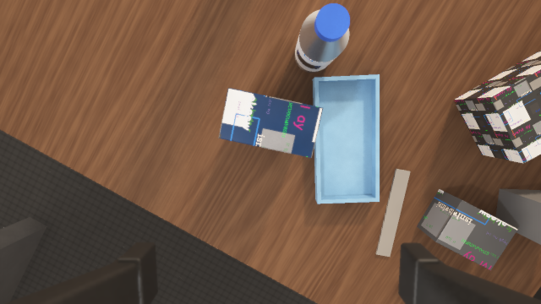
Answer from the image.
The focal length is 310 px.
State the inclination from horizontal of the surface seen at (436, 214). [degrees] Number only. 90
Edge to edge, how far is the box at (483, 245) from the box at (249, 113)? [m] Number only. 0.210
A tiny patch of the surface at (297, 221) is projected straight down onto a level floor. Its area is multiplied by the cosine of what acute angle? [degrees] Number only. 0
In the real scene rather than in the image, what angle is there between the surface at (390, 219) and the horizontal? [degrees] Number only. 0
